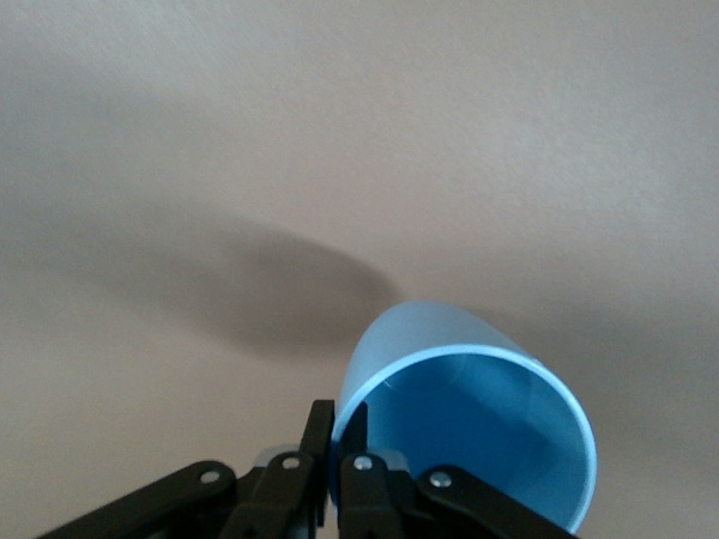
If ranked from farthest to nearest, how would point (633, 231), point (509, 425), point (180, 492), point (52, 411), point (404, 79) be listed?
point (52, 411), point (633, 231), point (404, 79), point (509, 425), point (180, 492)

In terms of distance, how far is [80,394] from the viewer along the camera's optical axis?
299mm

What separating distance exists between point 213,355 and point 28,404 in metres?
0.126

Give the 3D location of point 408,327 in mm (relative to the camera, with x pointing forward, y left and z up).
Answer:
(161, -17, -20)

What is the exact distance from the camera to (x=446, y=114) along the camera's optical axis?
0.837 feet

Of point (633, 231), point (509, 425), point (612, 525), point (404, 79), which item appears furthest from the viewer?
point (612, 525)

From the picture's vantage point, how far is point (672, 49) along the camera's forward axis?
0.810 feet

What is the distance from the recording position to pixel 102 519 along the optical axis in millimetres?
96

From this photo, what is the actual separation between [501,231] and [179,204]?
188 millimetres

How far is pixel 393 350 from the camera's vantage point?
13.4 cm

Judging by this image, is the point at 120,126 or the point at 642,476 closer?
the point at 120,126

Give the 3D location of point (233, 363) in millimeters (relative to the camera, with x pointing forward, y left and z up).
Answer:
(294, 80, -59)

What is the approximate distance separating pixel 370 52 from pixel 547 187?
4.91 inches

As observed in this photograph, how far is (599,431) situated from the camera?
31.1 cm

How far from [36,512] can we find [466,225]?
0.349 m

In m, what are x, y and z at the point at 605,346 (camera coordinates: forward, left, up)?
(0.294, -0.159, -0.050)

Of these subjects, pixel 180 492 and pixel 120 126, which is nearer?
pixel 180 492

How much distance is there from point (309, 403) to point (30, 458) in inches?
7.53

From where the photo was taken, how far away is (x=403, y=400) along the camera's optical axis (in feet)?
0.763

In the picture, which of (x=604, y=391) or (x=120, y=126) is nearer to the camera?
(x=120, y=126)

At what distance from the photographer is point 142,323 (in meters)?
0.286

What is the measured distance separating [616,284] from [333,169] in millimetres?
187

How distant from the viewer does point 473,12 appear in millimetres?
241
